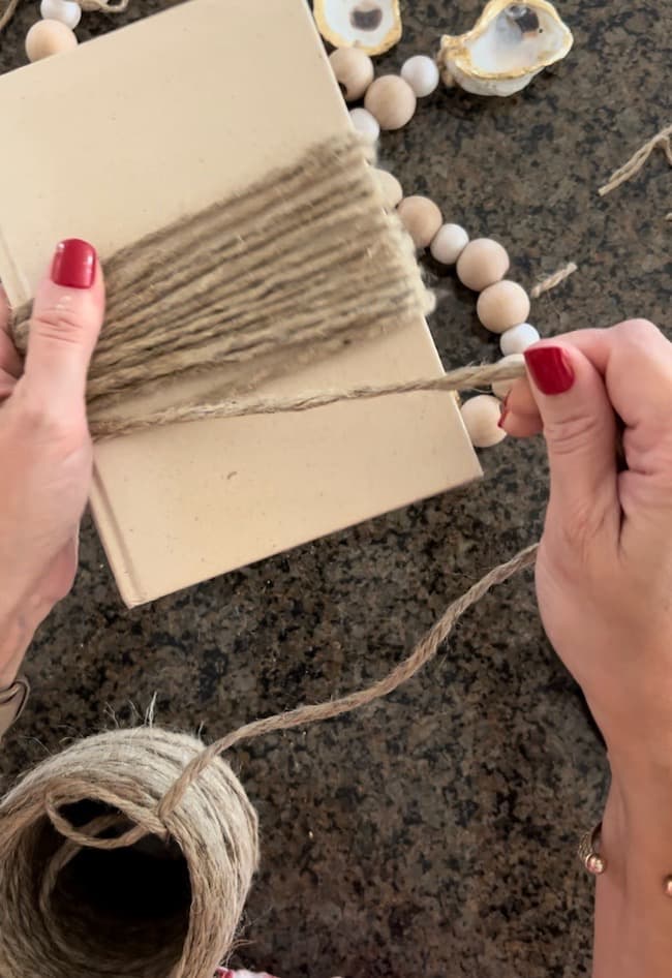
| distant one of the spot at pixel (556,219), the spot at pixel (34,390) | the spot at pixel (556,219) |
| the twine wrapped around book at (255,284) distance to camera | 43.9 centimeters |
| the spot at pixel (666,471) z-depth | 40.1 centimeters |
| the spot at pixel (122,205) depth value | 44.3 centimeters |
| the twine wrapped around book at (255,284) → the spot at pixel (556,219) length | 17.4 centimeters |
